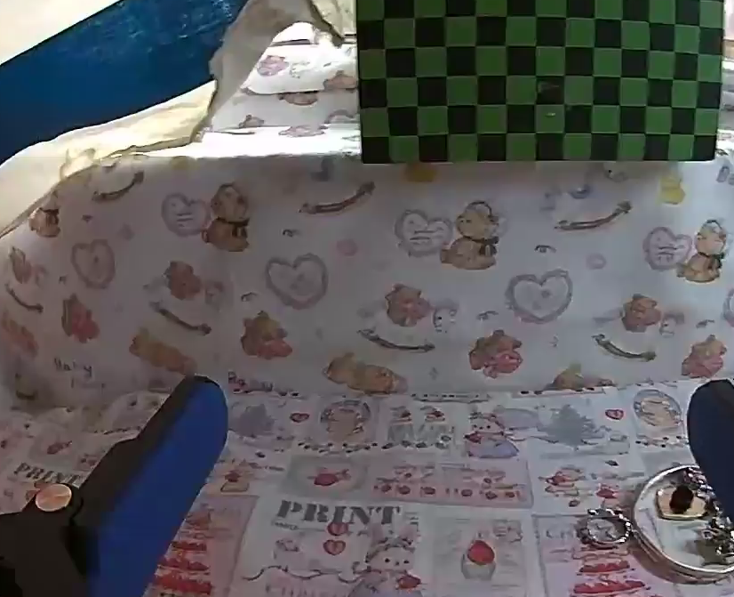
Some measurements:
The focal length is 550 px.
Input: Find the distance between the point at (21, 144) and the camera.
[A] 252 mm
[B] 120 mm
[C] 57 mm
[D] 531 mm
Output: [A] 252 mm
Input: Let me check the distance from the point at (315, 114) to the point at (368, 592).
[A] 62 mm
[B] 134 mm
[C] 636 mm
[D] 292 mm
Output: [D] 292 mm
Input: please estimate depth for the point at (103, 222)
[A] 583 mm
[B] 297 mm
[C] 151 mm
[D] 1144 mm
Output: [B] 297 mm
